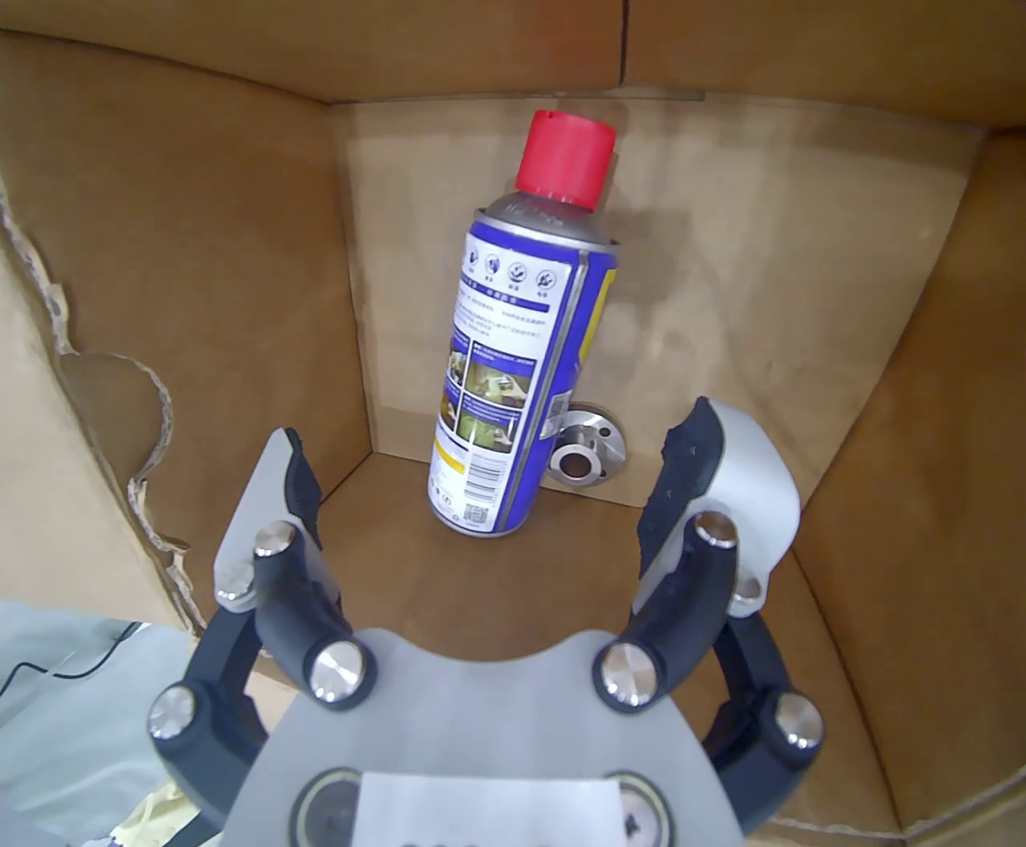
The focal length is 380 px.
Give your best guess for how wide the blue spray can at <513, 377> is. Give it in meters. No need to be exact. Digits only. 0.06
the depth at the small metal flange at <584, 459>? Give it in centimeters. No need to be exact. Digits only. 22
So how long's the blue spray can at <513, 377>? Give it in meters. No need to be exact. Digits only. 0.19
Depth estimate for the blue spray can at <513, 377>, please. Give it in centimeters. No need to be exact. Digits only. 16
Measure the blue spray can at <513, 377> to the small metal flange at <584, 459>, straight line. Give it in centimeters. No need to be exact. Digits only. 9
